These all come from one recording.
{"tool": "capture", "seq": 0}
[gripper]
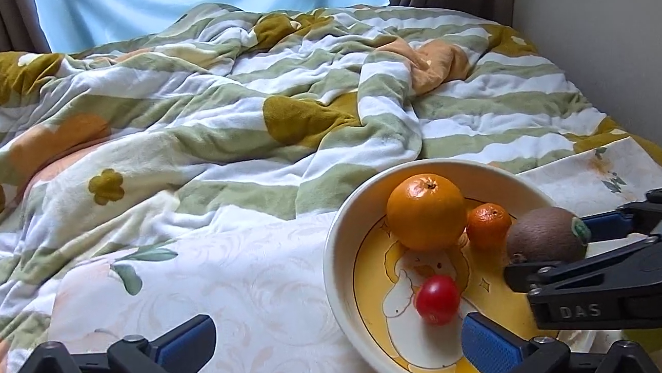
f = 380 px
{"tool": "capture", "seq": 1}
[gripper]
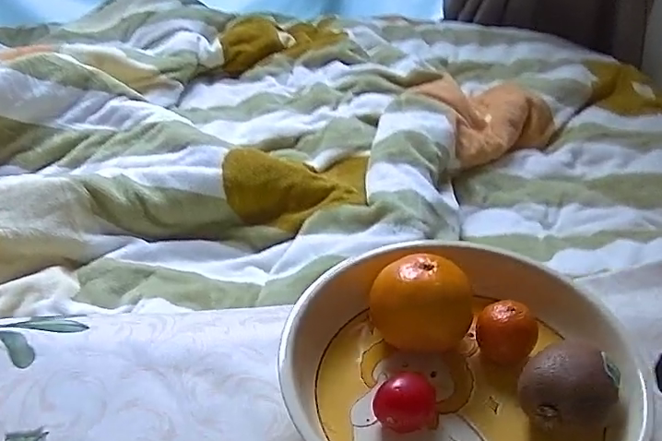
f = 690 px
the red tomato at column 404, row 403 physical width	0.03 m
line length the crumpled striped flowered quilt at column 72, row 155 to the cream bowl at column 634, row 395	0.72 m
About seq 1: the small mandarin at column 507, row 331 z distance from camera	0.36 m
